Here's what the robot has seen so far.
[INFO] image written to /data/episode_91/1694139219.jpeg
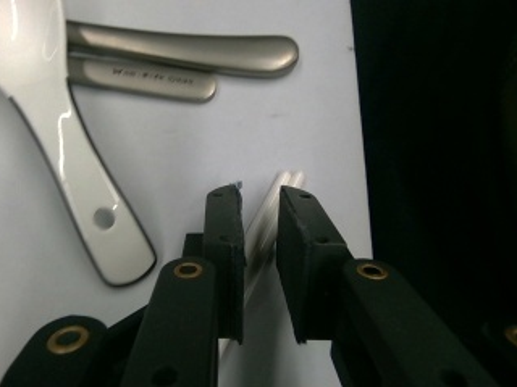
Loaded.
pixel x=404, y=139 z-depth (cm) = 21.9
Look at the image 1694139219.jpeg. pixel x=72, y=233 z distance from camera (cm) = 10.8
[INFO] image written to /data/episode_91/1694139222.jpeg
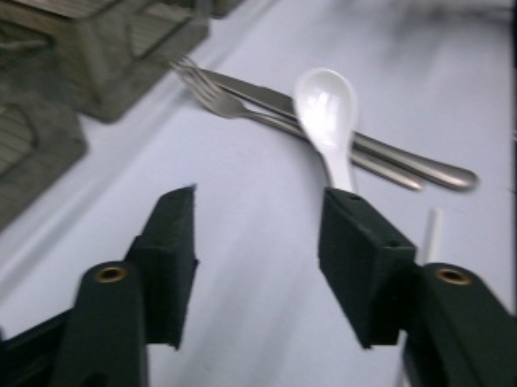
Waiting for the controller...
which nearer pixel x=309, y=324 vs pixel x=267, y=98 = pixel x=309, y=324
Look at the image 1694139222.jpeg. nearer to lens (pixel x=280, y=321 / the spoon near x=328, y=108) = pixel x=280, y=321
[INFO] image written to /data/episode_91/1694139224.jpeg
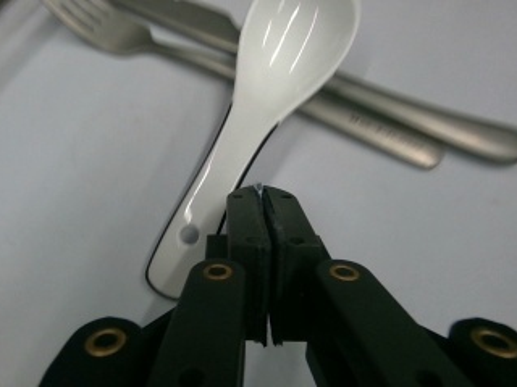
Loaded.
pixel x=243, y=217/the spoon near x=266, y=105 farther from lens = spoon near x=266, y=105
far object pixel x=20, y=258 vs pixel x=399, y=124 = pixel x=399, y=124
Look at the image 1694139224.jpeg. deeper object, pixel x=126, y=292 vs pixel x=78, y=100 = pixel x=78, y=100
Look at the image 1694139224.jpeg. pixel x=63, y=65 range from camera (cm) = 14.9
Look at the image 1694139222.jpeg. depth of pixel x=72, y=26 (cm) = 18.4
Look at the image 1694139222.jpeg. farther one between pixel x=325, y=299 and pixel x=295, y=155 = pixel x=295, y=155
